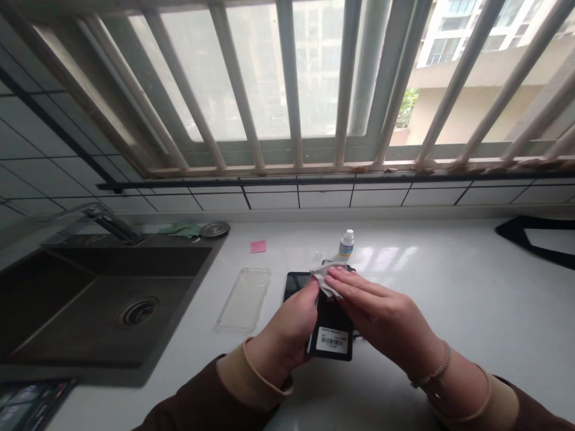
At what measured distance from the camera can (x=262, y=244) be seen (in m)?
0.53

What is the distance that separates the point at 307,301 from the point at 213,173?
1.498 ft

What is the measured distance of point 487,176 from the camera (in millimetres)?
446

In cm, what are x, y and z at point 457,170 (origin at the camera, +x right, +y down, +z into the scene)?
(41.4, -14.5, 43.9)

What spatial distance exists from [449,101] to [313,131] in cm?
31.1

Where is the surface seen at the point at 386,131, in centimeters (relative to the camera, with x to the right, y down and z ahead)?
(21.5, -24.1, 40.3)

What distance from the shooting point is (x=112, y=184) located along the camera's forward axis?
55.9 centimetres

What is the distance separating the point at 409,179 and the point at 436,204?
15.6cm

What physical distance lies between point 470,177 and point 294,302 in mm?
569

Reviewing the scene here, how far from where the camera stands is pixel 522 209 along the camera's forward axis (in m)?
0.48

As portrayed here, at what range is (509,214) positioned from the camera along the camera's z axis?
49.2 cm

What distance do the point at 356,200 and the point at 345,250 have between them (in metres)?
0.21

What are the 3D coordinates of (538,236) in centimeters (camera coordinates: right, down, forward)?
(59.6, 6.7, 41.2)

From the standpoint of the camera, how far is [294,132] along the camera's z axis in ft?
1.39

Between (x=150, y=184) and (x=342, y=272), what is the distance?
578 mm

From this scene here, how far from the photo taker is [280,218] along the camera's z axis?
59.4 cm

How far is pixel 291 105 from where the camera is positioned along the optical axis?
14.95 inches

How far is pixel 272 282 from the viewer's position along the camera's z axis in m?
0.42
